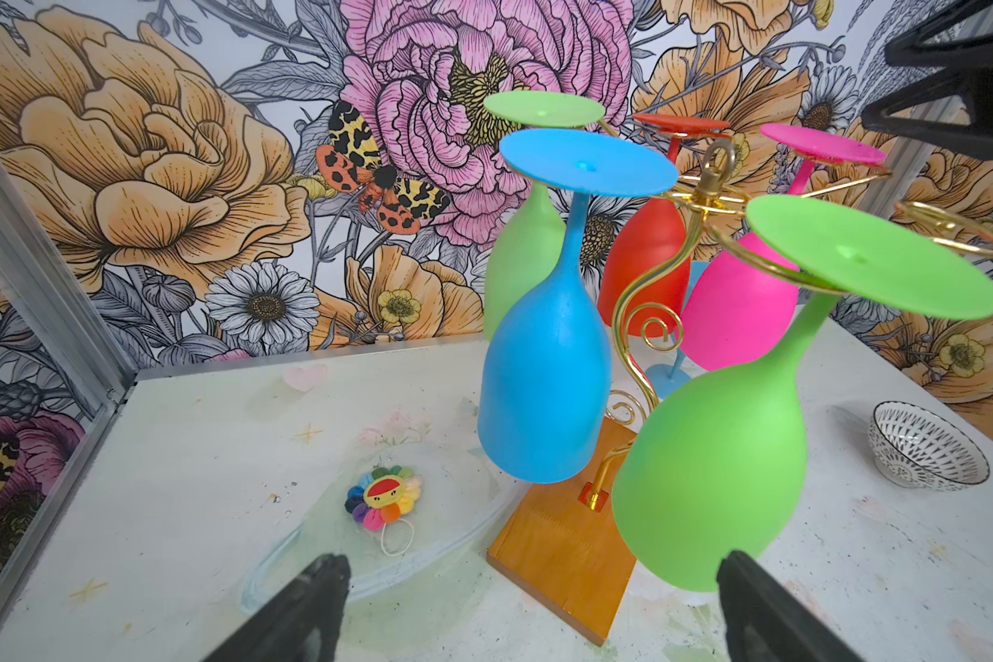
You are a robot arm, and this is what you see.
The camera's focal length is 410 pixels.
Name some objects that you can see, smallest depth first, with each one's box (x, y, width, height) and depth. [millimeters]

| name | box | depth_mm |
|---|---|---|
| green wine glass | [484, 91, 122, 249] | 291 |
| pink wine glass | [681, 124, 205, 247] | 318 |
| colorful flower keychain | [345, 465, 77, 91] | 399 |
| clear plastic tray | [241, 443, 283, 171] | 433 |

